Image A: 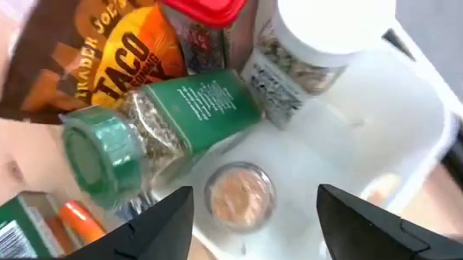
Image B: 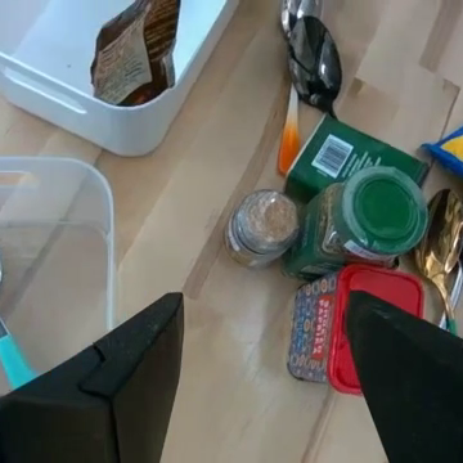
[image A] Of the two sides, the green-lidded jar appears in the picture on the left.
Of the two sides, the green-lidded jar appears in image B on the right.
